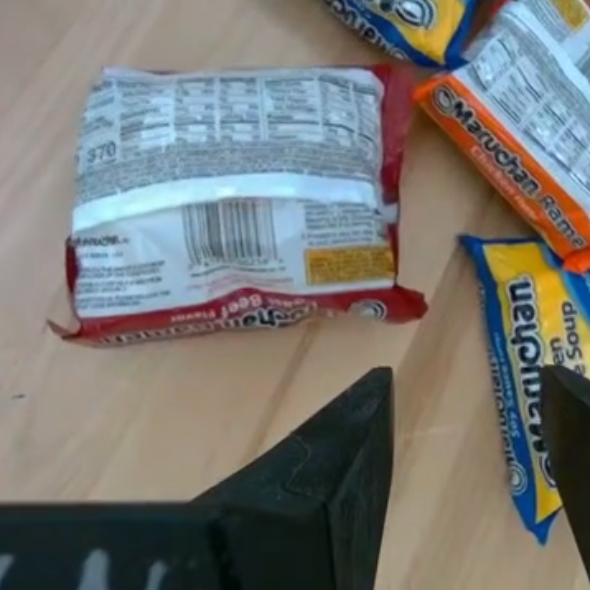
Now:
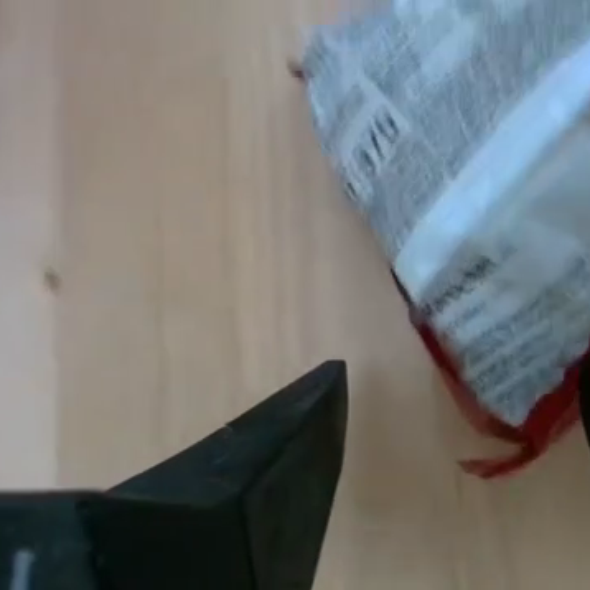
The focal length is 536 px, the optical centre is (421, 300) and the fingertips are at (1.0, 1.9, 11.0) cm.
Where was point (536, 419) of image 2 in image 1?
[90, 317]
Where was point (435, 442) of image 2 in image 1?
[44, 301]
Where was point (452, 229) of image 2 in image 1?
[106, 214]
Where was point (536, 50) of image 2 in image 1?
[186, 165]
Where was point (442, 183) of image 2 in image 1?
[115, 190]
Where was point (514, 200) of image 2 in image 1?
[140, 220]
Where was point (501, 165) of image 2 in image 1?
[142, 202]
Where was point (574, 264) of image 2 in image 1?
[152, 262]
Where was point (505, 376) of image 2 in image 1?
[91, 291]
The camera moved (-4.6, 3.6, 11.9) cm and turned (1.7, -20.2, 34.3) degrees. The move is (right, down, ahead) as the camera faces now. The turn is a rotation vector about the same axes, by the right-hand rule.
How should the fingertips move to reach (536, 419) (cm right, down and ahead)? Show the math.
Match in image 1: (90, 317)
Lens distortion: small
Corrected for the turn = (90, 317) rotated by (-1.7, 20.2, -34.3) degrees = (362, 440)
Disparity in x = 362 - 536 = -174 px
Pixels from centre = 362 - 421 = -59 px
Depth = (focal length · move right - pixels from centre · move ahead) / disparity = (536 · (-4.6) - (-59) · 11.9) / (-174) = (-2465.6 - (-702.1)) / (-174) = -1763.5 / (-174) = 10.1 cm
Right of the camera = (x - centre x) · depth / focal length = (536 - 421) · 10.1 / 536 = 2.2 cm
Down from the camera = (y - centre y) · depth / focal length = (419 - 300) · 10.1 / 536 = 2.2 cm
Offset = (right, down, depth) - fingertips = (2.2, 2.2, 10.1) - (1.0, 1.9, 11.0) = (1.2, 0.3, -0.9) cm
Would the fingertips close on that exact spot? yes
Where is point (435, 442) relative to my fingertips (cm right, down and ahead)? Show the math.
Match in image 1: (44, 301)
Lens distortion: small
Corrected for the turn = (44, 301) rotated by (-1.7, 20.2, -34.3) degrees = (326, 447)
Disparity in x = 326 - 435 = -109 px
Pixels from centre = 326 - 421 = -95 px
Depth = (focal length · move right - pixels from centre · move ahead) / disparity = (536 · (-4.6) - (-95) · 11.9) / (-109) = (-2465.6 - (-1130.5)) / (-109) = -1335.1 / (-109) = 12.2 cm
Right of the camera = (x - centre x) · depth / focal length = (435 - 421) · 12.2 / 536 = 0.3 cm
Down from the camera = (y - centre y) · depth / focal length = (442 - 300) · 12.2 / 536 = 3.2 cm
Offset = (right, down, depth) - fingertips = (0.3, 3.2, 12.2) - (1.0, 1.9, 11.0) = (-0.7, 1.3, 1.2) cm
Would the fingertips close on that exact spot? maybe
